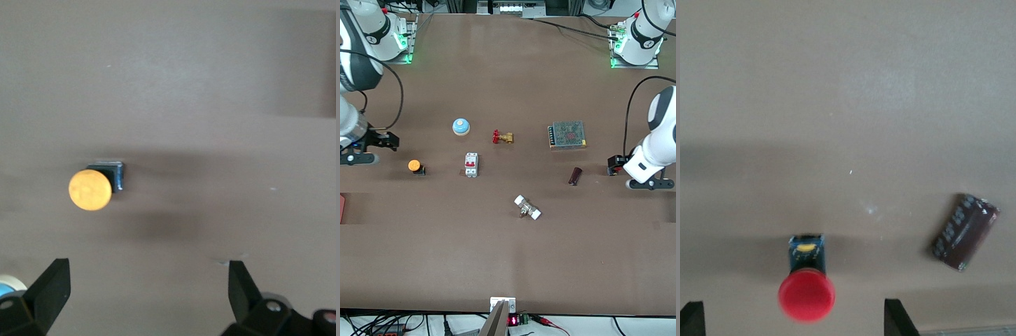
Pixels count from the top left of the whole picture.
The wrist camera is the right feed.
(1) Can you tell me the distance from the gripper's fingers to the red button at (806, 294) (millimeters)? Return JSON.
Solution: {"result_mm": 42}
